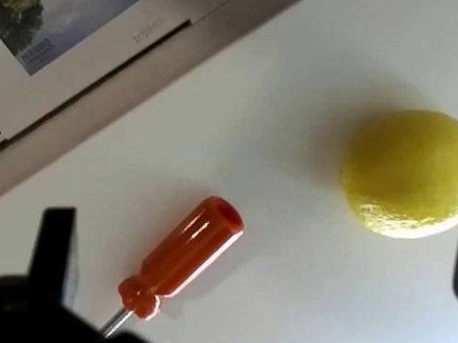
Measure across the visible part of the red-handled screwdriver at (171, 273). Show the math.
Physical size: about 3.0 cm
Opposite edges: (151, 251), (184, 287)
Size in the image = sqrt((184 - 151)^2 + (287 - 251)^2) = 49 px
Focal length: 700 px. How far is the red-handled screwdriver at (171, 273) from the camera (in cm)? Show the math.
Distance from the camera = focal length * physical size / size in the image = 700 * 3.0 / 49 = 42.9 cm
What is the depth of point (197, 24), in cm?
52.8
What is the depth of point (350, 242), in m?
0.427
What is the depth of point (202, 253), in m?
0.394
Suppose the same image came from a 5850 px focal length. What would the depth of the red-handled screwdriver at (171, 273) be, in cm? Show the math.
Distance from the camera = focal length * physical size / size in the image = 5850 * 3.0 / 49 = 358.2 cm
